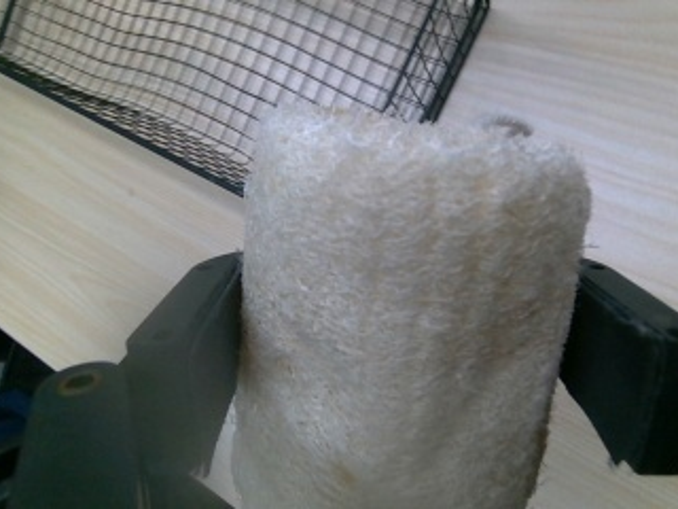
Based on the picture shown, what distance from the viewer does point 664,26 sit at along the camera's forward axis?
8.57 inches

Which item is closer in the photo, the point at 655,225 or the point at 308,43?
the point at 655,225

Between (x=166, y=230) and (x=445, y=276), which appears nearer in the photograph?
(x=445, y=276)

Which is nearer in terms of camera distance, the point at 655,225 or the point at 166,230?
the point at 655,225

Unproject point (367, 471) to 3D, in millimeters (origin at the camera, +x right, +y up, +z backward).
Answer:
(5, -35, -73)

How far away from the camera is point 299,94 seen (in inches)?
11.25

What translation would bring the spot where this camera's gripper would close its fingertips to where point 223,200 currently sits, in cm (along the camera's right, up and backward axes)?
(-8.8, 4.2, -19.3)

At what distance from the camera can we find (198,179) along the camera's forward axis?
0.313 m

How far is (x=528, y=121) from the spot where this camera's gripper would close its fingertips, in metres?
0.172

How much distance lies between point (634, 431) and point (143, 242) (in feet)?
1.046

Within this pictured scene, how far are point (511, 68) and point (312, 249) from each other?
8.76 inches

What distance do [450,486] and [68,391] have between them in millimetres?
59

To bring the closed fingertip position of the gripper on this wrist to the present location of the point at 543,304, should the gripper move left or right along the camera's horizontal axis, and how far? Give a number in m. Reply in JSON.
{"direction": "right", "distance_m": 0.019}

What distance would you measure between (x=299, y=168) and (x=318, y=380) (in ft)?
0.109

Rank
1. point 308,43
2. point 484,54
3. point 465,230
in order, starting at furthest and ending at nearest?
point 308,43
point 484,54
point 465,230

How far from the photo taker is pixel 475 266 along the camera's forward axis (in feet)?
0.211

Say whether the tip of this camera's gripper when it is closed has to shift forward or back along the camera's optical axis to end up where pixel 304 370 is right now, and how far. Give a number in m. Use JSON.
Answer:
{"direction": "back", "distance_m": 0.038}

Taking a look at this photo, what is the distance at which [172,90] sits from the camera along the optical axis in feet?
1.056

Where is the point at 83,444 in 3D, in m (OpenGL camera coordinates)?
(-0.029, -0.022, -0.054)

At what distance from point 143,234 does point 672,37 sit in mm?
333

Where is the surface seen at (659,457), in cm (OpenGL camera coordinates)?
(4.9, -3.1, -6.9)

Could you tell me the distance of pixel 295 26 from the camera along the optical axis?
288mm

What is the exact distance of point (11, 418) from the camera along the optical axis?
448mm

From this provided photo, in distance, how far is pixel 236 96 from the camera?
11.94 inches

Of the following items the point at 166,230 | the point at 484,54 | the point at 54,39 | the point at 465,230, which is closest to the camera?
the point at 465,230

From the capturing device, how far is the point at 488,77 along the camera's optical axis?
247 millimetres

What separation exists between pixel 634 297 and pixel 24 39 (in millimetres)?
468
